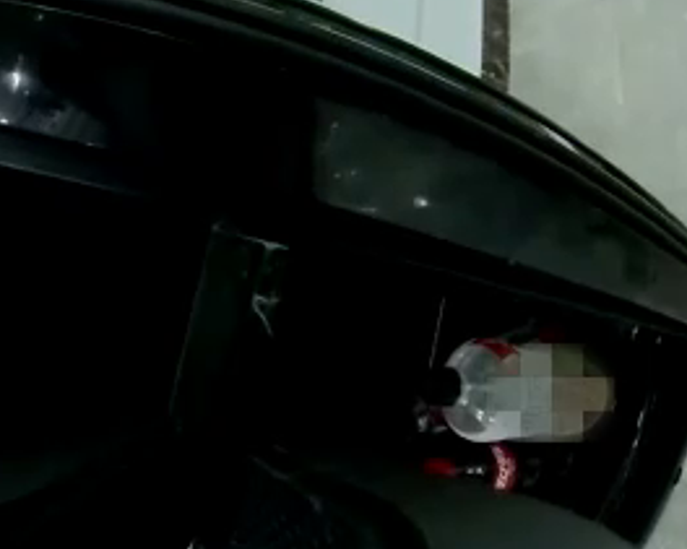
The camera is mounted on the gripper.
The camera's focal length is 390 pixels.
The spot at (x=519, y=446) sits 41.0 centimeters from the camera.
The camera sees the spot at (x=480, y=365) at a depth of 33.3 centimeters.
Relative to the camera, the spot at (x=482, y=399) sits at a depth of 32.4 centimeters.
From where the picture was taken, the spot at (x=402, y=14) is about 81.1 centimeters away.
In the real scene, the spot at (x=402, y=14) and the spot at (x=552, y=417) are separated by 84.1 centimeters, point to point.
